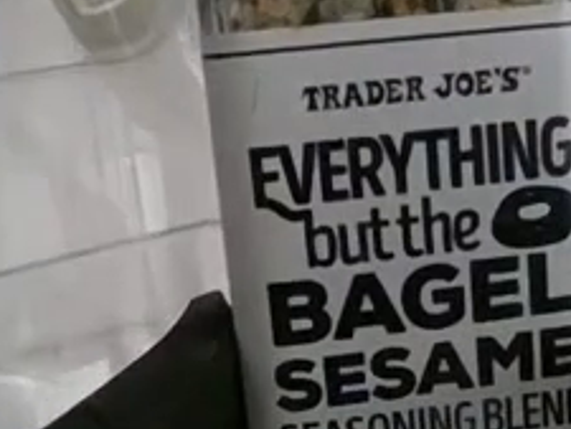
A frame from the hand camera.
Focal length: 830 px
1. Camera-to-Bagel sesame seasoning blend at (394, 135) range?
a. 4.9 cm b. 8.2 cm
b
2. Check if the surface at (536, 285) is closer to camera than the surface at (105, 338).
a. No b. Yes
b
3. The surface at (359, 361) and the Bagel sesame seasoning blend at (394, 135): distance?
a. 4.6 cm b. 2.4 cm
b
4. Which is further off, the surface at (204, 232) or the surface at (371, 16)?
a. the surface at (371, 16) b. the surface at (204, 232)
b
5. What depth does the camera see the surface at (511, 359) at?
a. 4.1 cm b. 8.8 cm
b
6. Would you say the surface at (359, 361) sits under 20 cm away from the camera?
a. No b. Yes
b
